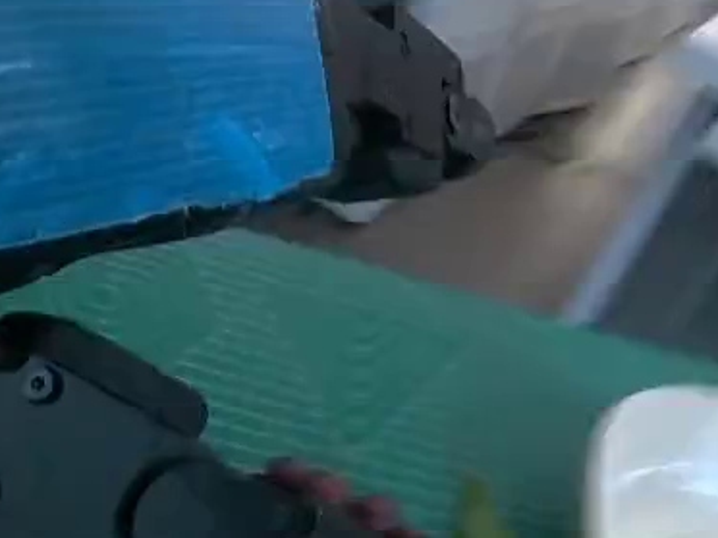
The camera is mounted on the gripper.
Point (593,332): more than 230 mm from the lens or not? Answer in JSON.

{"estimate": true}

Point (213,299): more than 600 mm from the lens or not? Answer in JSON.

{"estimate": false}

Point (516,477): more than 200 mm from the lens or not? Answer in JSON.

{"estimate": true}

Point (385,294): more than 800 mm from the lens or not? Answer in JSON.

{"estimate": false}

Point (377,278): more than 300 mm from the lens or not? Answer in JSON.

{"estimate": true}

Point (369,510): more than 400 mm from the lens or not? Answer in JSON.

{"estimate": false}

